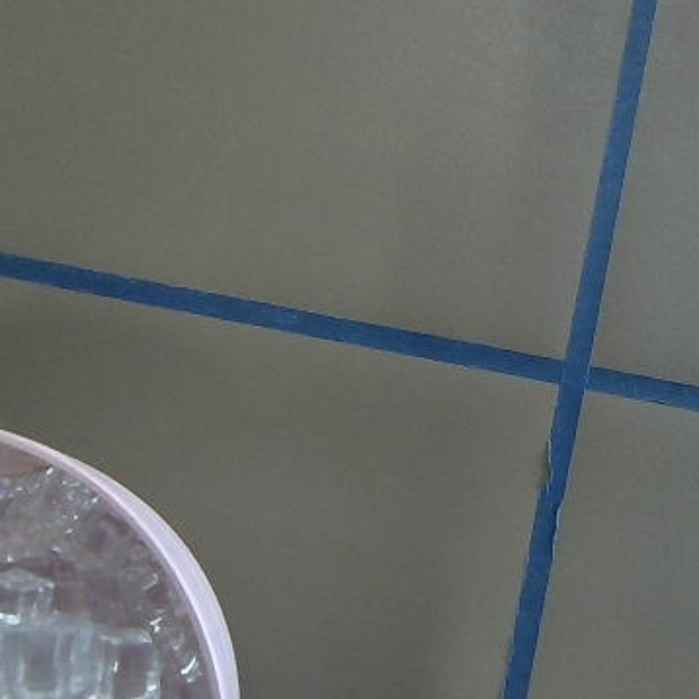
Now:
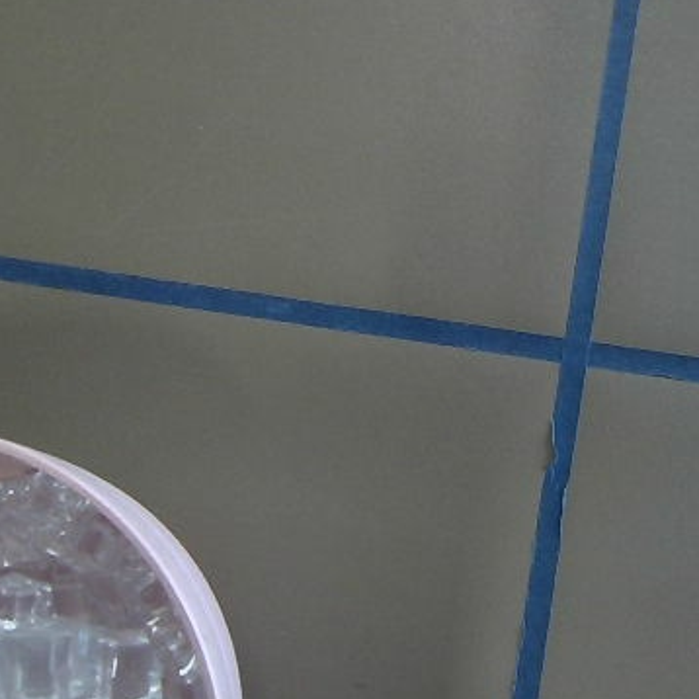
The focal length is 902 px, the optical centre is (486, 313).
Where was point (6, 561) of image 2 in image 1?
[10, 556]
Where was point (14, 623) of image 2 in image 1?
[17, 618]
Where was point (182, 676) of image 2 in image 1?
[183, 675]
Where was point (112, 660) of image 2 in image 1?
[114, 658]
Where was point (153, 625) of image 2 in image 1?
[155, 625]
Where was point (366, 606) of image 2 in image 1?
[360, 614]
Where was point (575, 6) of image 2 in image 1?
[587, 41]
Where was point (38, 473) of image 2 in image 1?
[49, 470]
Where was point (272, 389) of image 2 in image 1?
[277, 398]
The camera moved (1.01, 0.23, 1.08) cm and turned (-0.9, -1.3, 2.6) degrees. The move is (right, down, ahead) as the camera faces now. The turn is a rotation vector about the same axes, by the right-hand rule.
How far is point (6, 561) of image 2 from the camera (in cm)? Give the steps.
Match in image 1: (10, 556)
Lens distortion: small
Without the rotation = (10, 556) rotated by (0.9, 1.3, -2.6) degrees = (49, 559)
Parallax in x = 49 - 6 = 43 px
Pixels from centre = 49 - 486 = -437 px
Depth = (focal length · move right - pixels from centre · move ahead) / parallax = (902 · 1.01 - (-437) · 1.08) / 43 = (911.02 - (-471.96)) / 43 = 1382.98 / 43 = 32.2 cm
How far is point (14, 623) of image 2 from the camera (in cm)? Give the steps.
Match in image 1: (17, 618)
Lens distortion: small
Without the rotation = (17, 618) rotated by (0.9, 1.3, -2.6) degrees = (59, 619)
Parallax in x = 59 - 14 = 45 px
Pixels from centre = 59 - 486 = -427 px
Depth = (focal length · move right - pixels from centre · move ahead) / parallax = (902 · 1.01 - (-427) · 1.08) / 45 = (911.02 - (-461.16)) / 45 = 1372.18 / 45 = 30.5 cm
